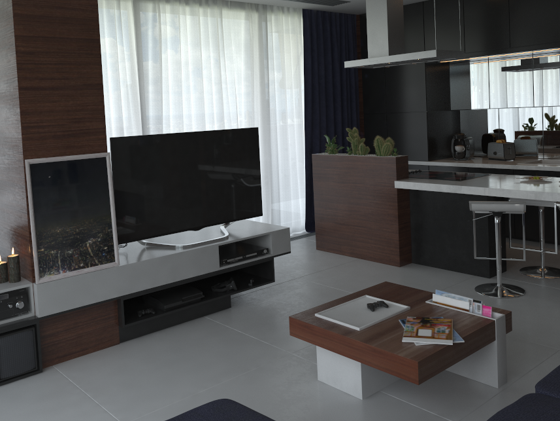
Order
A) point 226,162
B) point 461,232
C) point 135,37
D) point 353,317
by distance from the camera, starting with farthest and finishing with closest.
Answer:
point 135,37 → point 461,232 → point 226,162 → point 353,317

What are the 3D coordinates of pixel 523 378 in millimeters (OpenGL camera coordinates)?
(1232, -840, -3050)

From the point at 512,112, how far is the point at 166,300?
14.7 feet

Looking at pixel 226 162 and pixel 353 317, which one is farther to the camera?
pixel 226 162

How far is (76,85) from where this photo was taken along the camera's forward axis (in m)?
3.36

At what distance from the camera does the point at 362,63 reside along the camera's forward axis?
536 centimetres

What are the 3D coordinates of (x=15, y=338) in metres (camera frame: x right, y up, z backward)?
(-1.45, -0.70, -3.26)

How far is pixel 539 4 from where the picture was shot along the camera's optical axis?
5.29 meters

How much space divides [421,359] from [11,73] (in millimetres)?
2632

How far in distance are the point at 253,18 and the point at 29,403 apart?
4.33m

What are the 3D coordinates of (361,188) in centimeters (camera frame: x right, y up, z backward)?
(75, 21, -532)

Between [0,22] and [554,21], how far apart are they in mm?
4670

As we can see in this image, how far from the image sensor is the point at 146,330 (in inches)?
152

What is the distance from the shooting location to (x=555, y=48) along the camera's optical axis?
17.4 ft

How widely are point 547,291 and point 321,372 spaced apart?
2.15 meters

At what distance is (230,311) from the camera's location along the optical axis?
13.9 ft

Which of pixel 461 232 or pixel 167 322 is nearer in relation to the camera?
pixel 167 322

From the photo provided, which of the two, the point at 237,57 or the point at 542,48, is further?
the point at 237,57

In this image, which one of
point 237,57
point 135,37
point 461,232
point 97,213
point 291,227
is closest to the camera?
point 97,213

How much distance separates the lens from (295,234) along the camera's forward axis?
6644 millimetres

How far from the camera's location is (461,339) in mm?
2675

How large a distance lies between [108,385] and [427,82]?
186 inches

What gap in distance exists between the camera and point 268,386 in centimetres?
309
